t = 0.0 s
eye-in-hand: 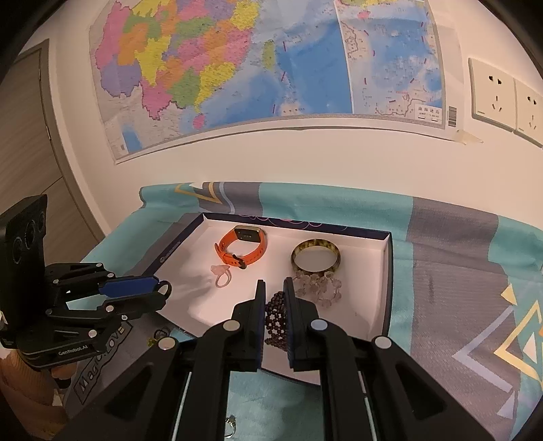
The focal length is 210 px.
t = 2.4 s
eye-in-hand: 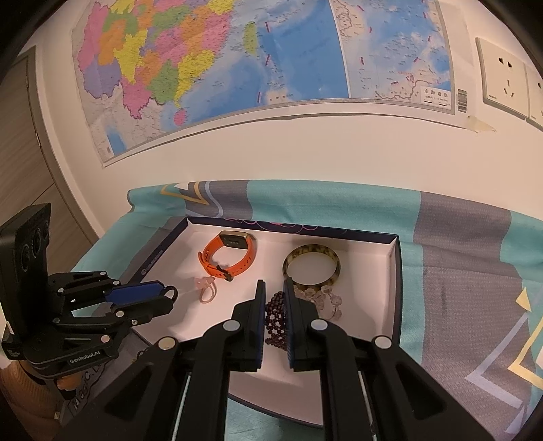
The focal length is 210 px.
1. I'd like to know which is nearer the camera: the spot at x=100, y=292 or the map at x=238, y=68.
spot at x=100, y=292
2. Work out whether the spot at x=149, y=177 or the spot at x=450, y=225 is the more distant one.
spot at x=149, y=177
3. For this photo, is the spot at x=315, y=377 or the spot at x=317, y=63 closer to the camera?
spot at x=315, y=377
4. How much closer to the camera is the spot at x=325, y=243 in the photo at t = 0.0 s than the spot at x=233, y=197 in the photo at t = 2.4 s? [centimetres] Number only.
7.6
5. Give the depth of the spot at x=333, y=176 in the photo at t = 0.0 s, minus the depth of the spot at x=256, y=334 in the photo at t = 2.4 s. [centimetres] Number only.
22.9
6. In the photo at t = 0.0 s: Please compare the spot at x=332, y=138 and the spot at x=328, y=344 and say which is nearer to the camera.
spot at x=328, y=344
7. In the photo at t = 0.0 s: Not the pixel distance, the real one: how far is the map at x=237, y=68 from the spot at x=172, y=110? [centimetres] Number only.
18.5
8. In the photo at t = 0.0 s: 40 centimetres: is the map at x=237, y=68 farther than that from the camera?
no
